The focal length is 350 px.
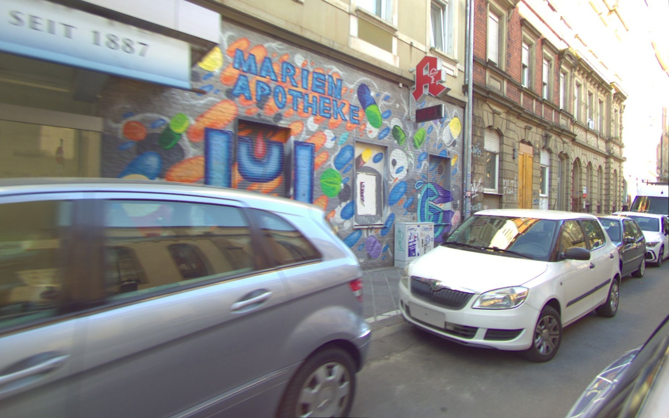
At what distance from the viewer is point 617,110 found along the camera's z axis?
68.8ft

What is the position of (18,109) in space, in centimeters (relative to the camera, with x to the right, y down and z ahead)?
(-330, -97, 366)

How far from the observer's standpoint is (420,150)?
855 centimetres

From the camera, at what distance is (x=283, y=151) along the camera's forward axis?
621 centimetres

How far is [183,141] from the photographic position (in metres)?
4.94

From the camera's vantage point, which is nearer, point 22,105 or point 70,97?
point 22,105

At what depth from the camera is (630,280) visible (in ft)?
25.3

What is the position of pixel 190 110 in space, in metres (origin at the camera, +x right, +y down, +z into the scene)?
(-2.03, -1.32, 5.03)

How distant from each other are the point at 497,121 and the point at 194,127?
370 inches

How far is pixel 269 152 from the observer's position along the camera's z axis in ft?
19.8

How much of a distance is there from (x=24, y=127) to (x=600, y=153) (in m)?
23.9

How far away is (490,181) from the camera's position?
11.8 metres

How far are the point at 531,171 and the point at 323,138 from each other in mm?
10103

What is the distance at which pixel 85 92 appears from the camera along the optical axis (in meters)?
3.91

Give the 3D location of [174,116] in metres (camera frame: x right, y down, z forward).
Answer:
(-2.18, -1.19, 4.84)

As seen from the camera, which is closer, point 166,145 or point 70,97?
point 70,97

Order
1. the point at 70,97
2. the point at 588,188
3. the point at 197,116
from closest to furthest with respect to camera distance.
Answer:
1. the point at 70,97
2. the point at 197,116
3. the point at 588,188

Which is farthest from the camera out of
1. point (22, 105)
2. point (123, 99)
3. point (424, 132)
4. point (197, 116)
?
point (424, 132)

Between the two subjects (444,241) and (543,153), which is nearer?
(444,241)

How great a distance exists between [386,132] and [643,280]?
6.48 m

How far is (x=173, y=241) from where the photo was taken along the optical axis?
2964mm

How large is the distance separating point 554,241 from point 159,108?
524cm

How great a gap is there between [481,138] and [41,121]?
10107mm
